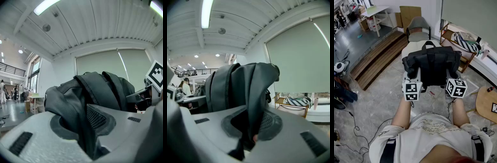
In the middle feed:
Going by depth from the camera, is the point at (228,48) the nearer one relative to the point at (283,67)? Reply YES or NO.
NO
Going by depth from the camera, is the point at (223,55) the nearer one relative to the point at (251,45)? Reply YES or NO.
NO
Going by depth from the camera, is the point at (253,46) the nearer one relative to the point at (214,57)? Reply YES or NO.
YES
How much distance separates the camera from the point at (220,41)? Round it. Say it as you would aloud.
one hundred forty-five centimetres
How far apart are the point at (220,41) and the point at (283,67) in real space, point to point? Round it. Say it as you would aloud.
two hundred forty-one centimetres
